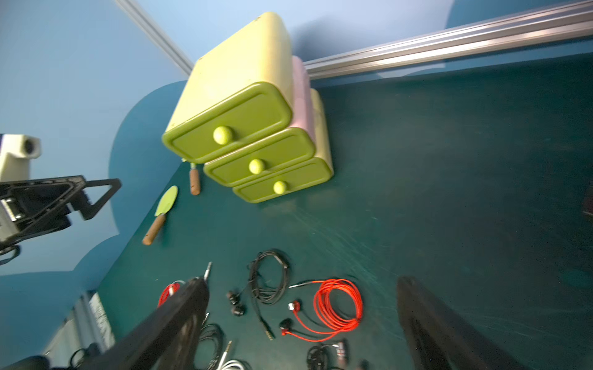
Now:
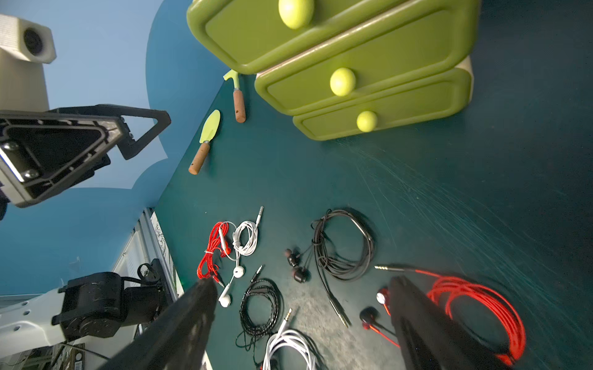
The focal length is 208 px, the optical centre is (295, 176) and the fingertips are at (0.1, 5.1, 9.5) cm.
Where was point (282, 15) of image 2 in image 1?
[215, 139]
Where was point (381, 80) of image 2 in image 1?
[280, 164]
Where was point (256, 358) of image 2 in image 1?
out of view
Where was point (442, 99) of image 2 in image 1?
[318, 172]
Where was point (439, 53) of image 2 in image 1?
[302, 151]
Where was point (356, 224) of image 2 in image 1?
[278, 260]
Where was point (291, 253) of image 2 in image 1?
[232, 294]
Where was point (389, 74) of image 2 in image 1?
[283, 161]
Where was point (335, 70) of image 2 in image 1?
[252, 160]
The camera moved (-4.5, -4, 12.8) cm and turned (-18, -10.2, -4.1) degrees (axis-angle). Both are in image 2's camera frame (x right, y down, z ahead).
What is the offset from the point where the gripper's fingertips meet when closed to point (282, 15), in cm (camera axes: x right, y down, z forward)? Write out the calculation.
Match in image 1: (215, 139)
Lens distortion: small, but non-square pixels can throw off triangulation
Depth ≈ 14.6 cm
Right of the camera ≈ -0.9 cm
Down from the camera ≈ -10.5 cm
Offset = (right, down, depth) - fingertips = (-0.9, -10.5, 14.6) - (0.1, 5.1, 9.5) = (-1.0, -15.6, 5.1) cm
Between the fingers? no
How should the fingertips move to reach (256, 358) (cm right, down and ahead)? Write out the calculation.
Match in image 1: out of view, so can't triangulate
Depth ≈ 28.2 cm
Right of the camera ≈ -5.3 cm
Down from the camera ≈ 23.1 cm
Offset = (right, down, depth) - fingertips = (-5.3, 23.1, 28.2) - (0.1, 5.1, 9.5) = (-5.4, 18.0, 18.7) cm
Between the fingers? no
